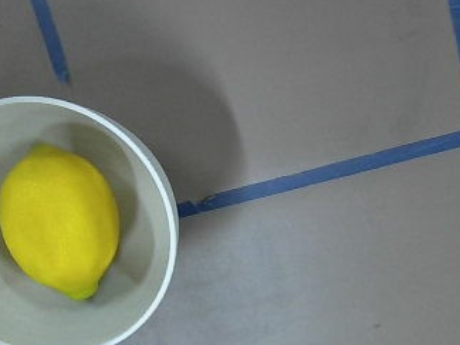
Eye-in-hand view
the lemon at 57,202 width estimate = 2.9 inches
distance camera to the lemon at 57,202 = 14.7 inches
